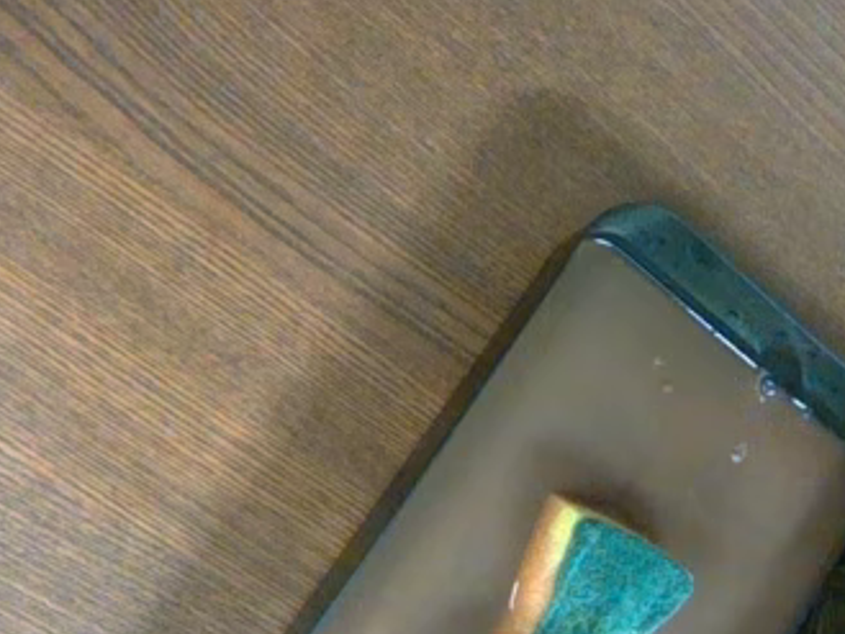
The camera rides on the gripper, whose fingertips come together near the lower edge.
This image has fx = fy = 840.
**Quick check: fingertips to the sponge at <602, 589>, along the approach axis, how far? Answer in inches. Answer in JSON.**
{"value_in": 5.6}

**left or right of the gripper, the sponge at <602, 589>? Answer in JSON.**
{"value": "right"}

